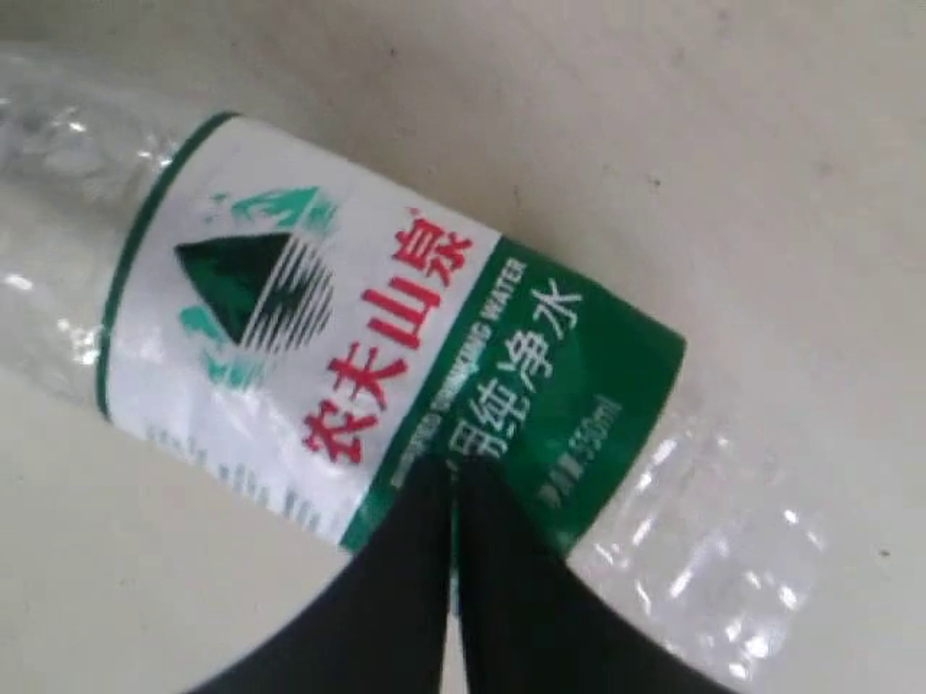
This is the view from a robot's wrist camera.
- Shift needed to aim at the bottle seen at (x=184, y=245), excluding any forward motion? Answer in mm.
- Left by 44 millimetres, up by 42 millimetres
- To get my fingers lined up with the label seen at (x=316, y=328), which way and how far do I move sideways? Answer in mm.
- Left by 23 millimetres
- Project the fingertip-to-label seen at (x=316, y=328) vector onto the approach axis: how long is it? Answer in mm.
- 5 millimetres
- Would a 28 millimetres advance of the TCP along its approach vector fall short of the bottle seen at (x=184, y=245)?
- No
